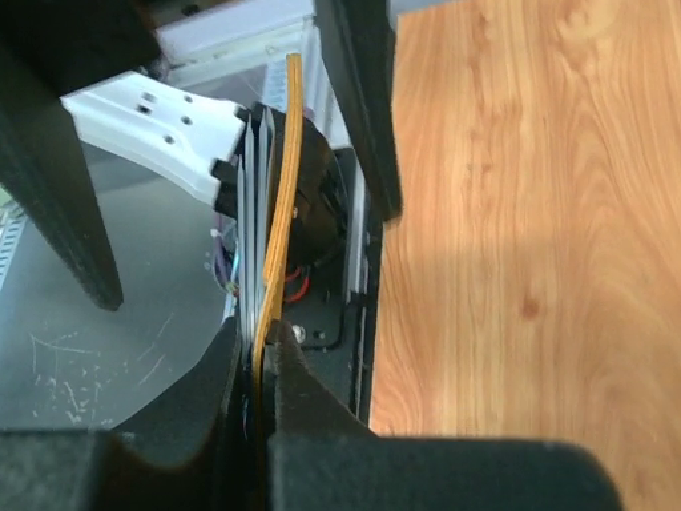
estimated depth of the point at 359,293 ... 19.0 in.
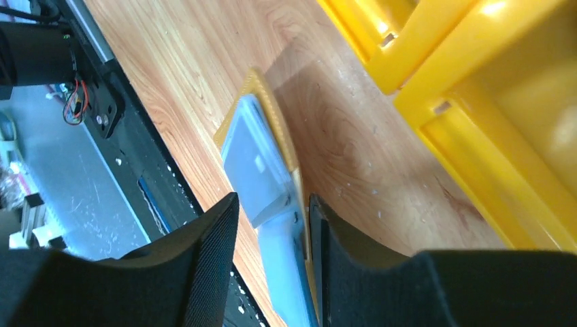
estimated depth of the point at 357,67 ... 6.1 in.
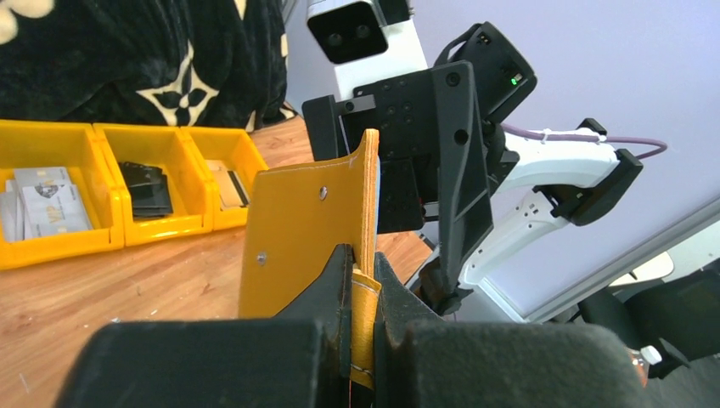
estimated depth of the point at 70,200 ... 19.0 in.
